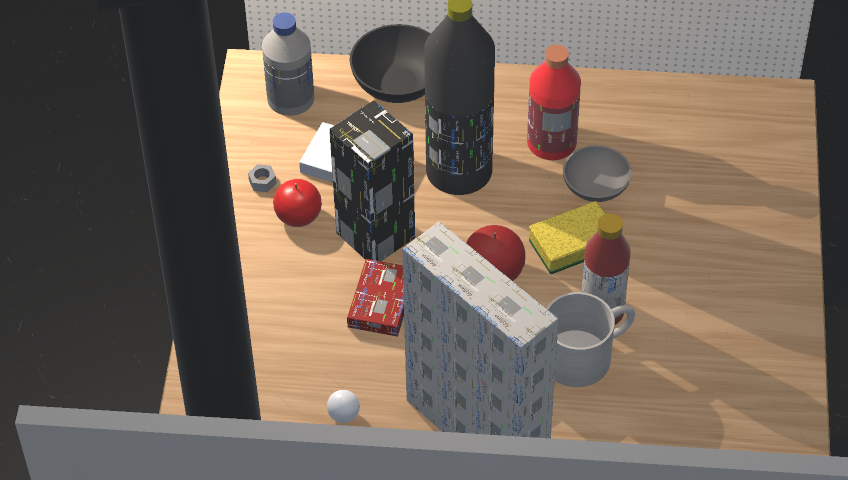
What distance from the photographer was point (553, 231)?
2.762 m

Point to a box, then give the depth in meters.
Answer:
[378,299], 2.709 meters

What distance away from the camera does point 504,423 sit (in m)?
2.460

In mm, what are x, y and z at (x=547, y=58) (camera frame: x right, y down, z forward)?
(157, -231, 2756)

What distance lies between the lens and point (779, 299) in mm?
2729

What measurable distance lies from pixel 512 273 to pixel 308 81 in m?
0.414

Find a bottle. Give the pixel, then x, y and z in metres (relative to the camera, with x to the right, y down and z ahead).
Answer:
(459, 102), at (0.044, -0.171, 2.697)

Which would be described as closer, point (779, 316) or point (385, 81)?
point (779, 316)

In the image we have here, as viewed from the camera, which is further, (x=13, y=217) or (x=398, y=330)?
(x=13, y=217)

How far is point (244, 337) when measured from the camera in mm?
2258

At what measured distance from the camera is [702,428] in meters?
2.610

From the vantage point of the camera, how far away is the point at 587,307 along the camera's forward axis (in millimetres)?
2656

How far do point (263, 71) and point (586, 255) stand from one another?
0.605 m

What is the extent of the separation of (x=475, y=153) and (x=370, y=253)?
188mm

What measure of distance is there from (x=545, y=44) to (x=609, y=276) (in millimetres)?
698

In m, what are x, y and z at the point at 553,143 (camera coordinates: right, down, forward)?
(0.170, -0.127, 2.848)

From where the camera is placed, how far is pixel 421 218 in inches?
110.86

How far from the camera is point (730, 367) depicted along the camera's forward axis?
8.744ft
